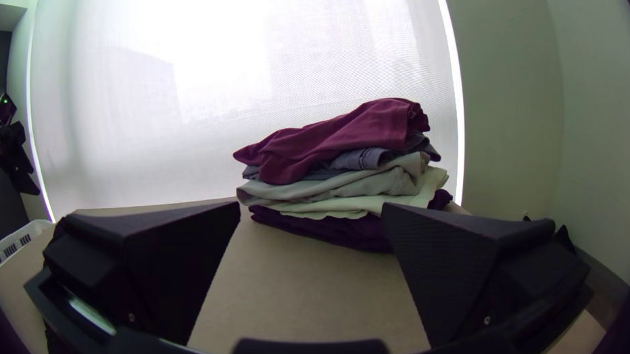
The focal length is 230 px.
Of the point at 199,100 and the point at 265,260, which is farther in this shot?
the point at 199,100

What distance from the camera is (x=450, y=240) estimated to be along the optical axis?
0.192ft

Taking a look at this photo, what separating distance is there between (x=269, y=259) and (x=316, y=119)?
0.399 metres

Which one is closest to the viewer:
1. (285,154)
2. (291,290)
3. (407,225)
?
(407,225)

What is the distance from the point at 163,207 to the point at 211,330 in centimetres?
49.1

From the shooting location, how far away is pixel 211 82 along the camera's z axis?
539 mm

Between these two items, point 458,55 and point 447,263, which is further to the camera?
point 458,55

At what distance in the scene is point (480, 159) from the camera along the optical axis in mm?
615

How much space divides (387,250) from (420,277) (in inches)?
8.63

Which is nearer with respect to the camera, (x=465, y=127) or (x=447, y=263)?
(x=447, y=263)

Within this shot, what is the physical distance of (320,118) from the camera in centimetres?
60.3

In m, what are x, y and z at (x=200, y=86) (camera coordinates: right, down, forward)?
(-0.312, -0.239, 0.539)

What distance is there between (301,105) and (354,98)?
14.5 cm

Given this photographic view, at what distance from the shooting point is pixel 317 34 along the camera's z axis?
1.731 ft

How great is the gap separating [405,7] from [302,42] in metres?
0.338

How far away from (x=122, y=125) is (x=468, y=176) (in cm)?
116.7

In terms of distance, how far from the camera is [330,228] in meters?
0.316

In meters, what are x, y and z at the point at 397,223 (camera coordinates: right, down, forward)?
(0.035, 0.020, 0.092)

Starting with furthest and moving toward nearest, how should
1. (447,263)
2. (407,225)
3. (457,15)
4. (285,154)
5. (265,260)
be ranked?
(457,15) > (285,154) > (265,260) > (407,225) > (447,263)

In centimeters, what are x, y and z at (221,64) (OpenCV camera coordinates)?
(-25.0, -29.3, 52.8)

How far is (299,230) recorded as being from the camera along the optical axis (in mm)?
364

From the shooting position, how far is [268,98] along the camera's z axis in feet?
1.877

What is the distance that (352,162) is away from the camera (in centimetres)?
27.5
